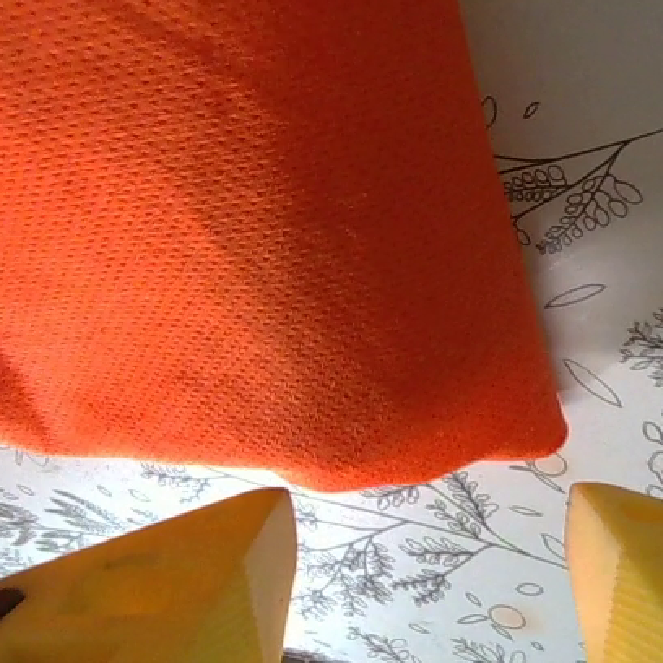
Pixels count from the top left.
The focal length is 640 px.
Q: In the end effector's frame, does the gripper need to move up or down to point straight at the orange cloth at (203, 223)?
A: Up.
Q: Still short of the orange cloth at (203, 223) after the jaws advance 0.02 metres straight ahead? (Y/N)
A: N.
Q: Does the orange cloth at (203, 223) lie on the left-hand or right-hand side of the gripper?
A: Left.
